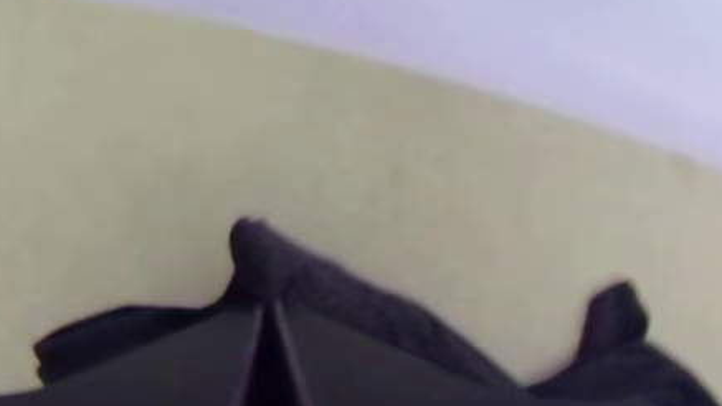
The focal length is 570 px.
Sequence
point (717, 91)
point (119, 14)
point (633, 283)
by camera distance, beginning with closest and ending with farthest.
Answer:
point (119, 14) → point (633, 283) → point (717, 91)

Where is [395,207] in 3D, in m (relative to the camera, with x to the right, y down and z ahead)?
(0.018, 0.002, 0.295)

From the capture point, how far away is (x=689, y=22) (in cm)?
44.4

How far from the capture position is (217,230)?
25.1 cm

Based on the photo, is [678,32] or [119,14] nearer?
[119,14]

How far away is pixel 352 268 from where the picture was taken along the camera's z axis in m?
0.275

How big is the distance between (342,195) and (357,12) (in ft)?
0.733

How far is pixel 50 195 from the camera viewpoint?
0.222 m

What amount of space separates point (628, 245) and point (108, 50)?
35.1 centimetres

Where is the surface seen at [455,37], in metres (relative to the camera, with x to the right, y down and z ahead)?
(0.085, -0.142, 0.476)

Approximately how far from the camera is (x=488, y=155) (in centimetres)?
33.4

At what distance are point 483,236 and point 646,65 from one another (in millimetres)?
330

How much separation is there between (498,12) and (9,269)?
0.403 meters

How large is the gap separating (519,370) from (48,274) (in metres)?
0.244

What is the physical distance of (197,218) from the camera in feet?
0.817

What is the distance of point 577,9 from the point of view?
1.442 ft

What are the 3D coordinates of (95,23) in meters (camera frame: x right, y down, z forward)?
(-0.132, -0.091, 0.254)

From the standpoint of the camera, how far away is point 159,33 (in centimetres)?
26.8

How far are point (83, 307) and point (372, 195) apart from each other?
15.1 cm

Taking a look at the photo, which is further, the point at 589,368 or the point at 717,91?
the point at 717,91

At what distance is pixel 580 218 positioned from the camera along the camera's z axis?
13.94 inches

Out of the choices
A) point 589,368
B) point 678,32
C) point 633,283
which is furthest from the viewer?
point 678,32

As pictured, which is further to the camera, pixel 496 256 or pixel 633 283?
pixel 633 283
